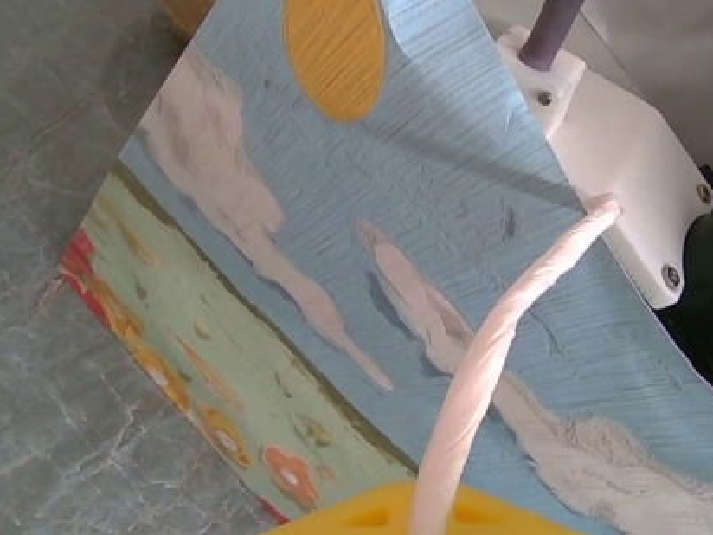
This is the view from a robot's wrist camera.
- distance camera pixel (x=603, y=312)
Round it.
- 12 centimeters.
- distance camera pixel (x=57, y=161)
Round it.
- 33 centimeters.
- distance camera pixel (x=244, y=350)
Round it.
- 23 centimeters.
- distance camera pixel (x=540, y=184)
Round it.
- 11 centimeters.
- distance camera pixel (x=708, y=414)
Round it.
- 12 centimeters.
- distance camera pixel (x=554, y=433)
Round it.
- 15 centimeters.
